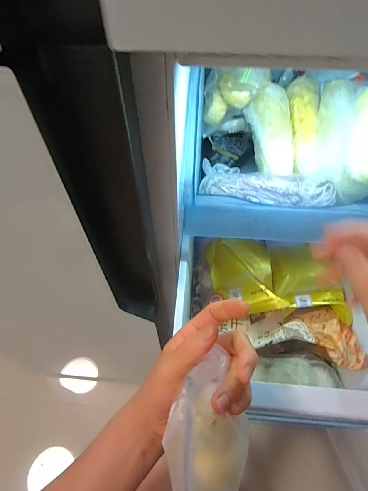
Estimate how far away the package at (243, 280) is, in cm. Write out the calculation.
Opposite edges: (207, 244), (290, 307)
Physical size ≈ 17.3 cm
Size in the image = √((290 - 207)² + (307 - 244)²) = 104 px
Focal length ≈ 290 px
Distance = focal length × physical size / size in the image = 290 × 17.3 / 104 = 48.2 cm
